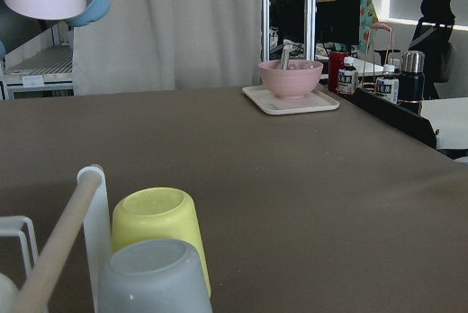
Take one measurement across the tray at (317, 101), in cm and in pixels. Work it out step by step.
Actual size ~ 24.7 cm
Opposite edges: (251, 99), (338, 105)
Size in pixels = sqrt((338 - 251)**2 + (105 - 99)**2) = 87 px
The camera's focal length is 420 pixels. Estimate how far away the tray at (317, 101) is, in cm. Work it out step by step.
Distance = focal length * actual size / size in pixels = 420 * 24.7 / 87 = 119.2 cm
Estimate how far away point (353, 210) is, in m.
0.609
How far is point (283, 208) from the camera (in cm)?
61.5
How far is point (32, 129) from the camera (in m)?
0.962
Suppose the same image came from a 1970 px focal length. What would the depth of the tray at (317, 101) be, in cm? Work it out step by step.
Distance = focal length * actual size / size in pixels = 1970 * 24.7 / 87 = 559.3 cm
